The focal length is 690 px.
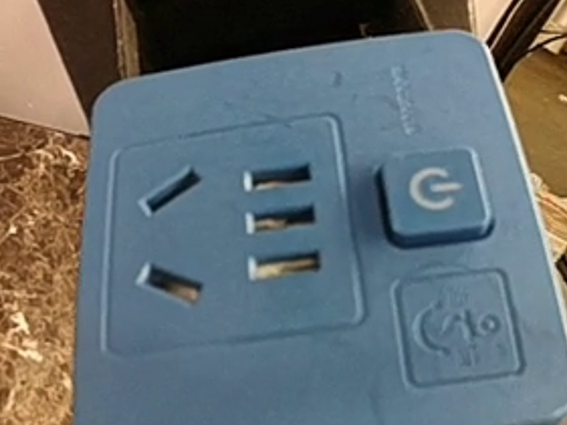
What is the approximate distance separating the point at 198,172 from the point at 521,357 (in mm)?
46

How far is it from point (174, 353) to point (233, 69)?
4.3cm

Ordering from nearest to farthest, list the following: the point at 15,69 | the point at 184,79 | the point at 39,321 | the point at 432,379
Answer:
the point at 432,379, the point at 184,79, the point at 39,321, the point at 15,69

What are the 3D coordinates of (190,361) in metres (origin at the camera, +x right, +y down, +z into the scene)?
(-0.011, 0.017, 0.077)

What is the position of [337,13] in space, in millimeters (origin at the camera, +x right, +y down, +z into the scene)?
(13, -49, 166)

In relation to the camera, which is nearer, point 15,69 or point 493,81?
point 493,81

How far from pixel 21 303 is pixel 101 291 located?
0.401 m

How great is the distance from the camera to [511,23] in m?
0.698

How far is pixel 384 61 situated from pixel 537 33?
67.2cm

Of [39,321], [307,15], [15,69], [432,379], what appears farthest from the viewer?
[15,69]

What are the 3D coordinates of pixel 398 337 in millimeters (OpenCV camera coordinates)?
(13, 14, 74)

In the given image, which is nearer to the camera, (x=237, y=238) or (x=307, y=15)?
(x=237, y=238)

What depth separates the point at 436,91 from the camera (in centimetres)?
9.1

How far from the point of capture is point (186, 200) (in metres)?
0.088

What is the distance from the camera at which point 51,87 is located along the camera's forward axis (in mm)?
688

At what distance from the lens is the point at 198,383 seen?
2.97 inches

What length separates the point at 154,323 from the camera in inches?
3.14

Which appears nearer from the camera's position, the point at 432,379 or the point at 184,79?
the point at 432,379

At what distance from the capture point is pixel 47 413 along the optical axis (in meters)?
0.387

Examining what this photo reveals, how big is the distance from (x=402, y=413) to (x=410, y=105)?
0.041m

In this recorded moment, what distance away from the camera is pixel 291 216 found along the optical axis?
0.279ft

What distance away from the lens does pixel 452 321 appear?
0.244 feet
